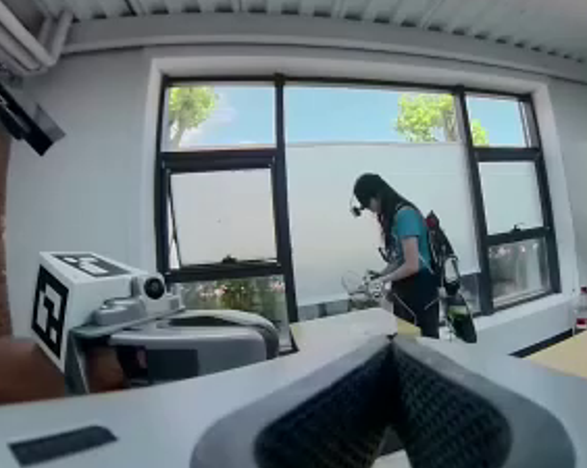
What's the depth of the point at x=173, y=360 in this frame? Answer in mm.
Around 184 mm.

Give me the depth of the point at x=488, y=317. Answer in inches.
Looks like 93.7 in.

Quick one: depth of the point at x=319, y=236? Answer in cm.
248.1 cm from the camera.

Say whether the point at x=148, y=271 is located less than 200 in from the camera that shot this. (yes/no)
Yes

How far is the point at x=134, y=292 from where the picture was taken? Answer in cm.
About 25.6 cm from the camera.

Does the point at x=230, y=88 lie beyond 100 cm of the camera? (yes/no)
Yes

